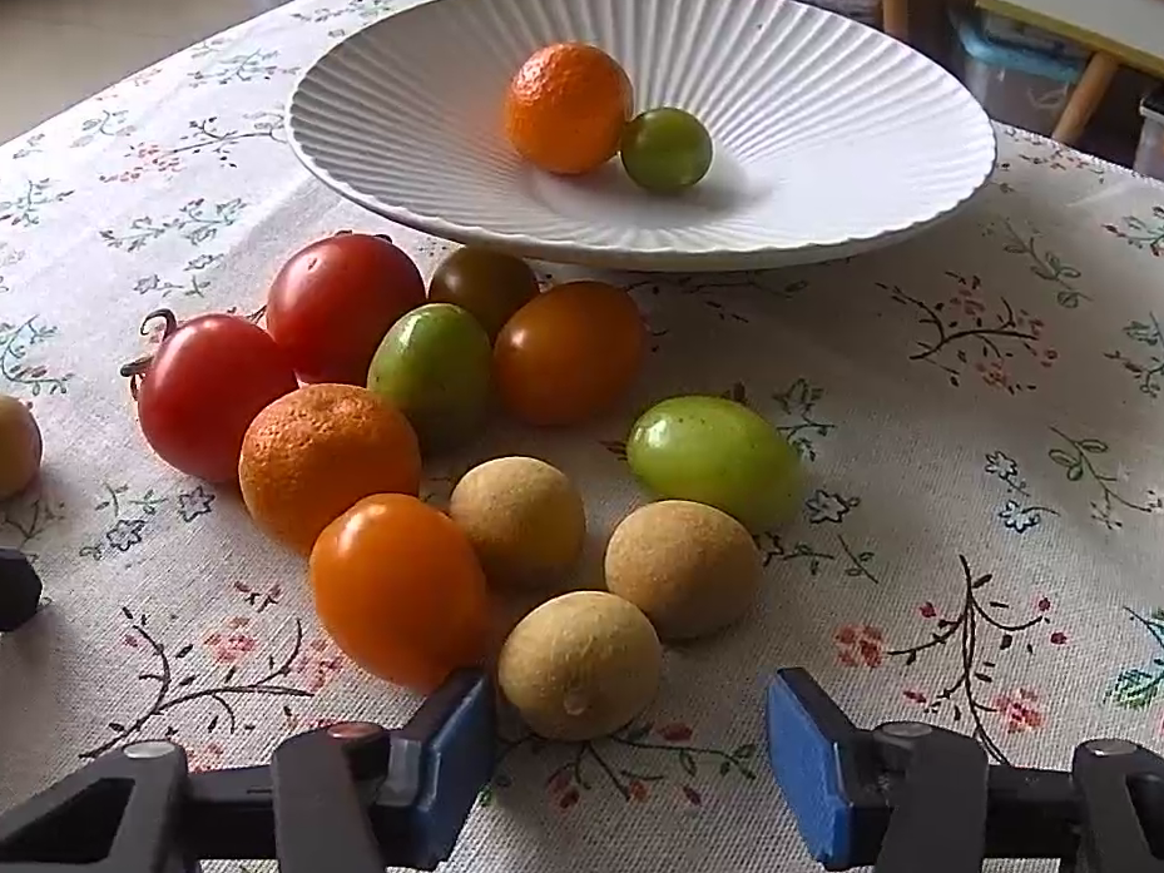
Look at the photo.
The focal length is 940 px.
Question: How wide is the green lime seen at (668,152) where the fingers would close on it?
1) 0.027 m 2) 0.102 m 3) 0.052 m
Answer: 1) 0.027 m

Question: Please tell me whether the green fruit seen at (709,451) or the white ribbed plate seen at (848,140) is farther from the camera.
1) the white ribbed plate 2) the green fruit
Answer: 1) the white ribbed plate

